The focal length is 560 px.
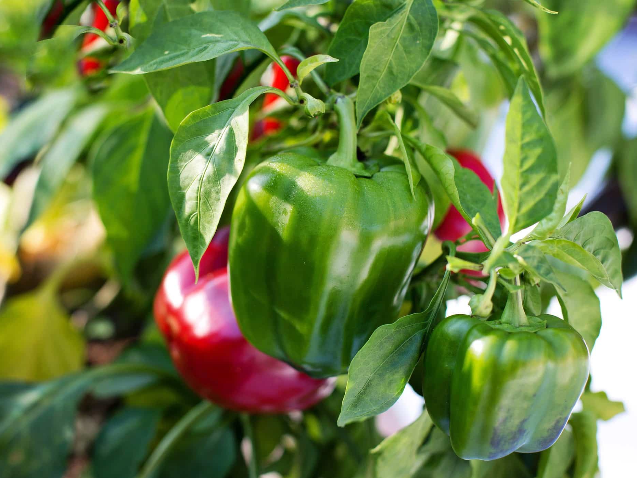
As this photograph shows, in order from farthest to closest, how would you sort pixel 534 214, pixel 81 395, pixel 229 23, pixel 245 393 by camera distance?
pixel 81 395, pixel 245 393, pixel 229 23, pixel 534 214

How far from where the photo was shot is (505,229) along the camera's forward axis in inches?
22.2

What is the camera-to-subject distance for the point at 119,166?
1.73 feet

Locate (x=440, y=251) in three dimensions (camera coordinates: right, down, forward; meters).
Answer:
(0.11, 0.01, 0.52)

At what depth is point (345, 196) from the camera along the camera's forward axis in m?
0.28

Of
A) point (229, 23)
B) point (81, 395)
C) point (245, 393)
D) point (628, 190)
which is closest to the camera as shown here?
point (229, 23)

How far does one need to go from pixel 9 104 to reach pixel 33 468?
0.84 m

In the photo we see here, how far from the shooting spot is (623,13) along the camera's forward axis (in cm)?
73

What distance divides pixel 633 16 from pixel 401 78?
911 millimetres

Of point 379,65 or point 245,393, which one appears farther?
point 245,393

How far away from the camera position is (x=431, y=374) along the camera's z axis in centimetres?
28

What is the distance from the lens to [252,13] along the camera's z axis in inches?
20.5

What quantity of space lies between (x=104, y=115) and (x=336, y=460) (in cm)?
49

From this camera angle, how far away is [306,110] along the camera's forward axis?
290 mm

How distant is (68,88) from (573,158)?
28.8 inches

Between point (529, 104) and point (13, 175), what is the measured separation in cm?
83

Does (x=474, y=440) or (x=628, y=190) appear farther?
(x=628, y=190)

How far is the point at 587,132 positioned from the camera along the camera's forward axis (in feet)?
2.74

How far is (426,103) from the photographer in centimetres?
50

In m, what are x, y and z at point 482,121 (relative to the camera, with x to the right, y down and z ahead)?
(0.21, -0.15, 0.72)

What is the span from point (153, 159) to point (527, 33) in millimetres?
696

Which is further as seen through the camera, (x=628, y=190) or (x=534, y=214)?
(x=628, y=190)

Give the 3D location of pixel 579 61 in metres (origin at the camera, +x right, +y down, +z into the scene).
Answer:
(0.35, -0.24, 0.76)
